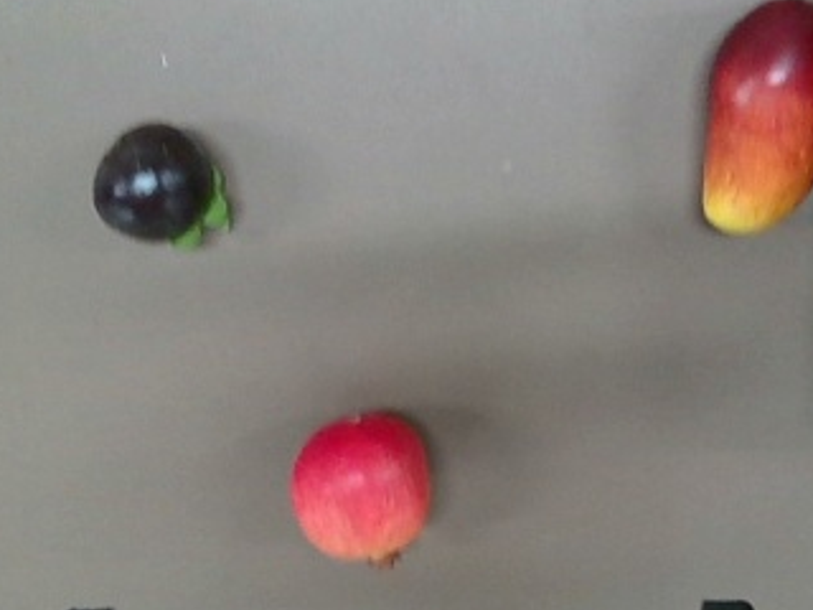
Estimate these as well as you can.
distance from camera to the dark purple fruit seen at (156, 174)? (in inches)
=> 19.3 in
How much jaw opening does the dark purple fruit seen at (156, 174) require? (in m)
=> 0.053 m
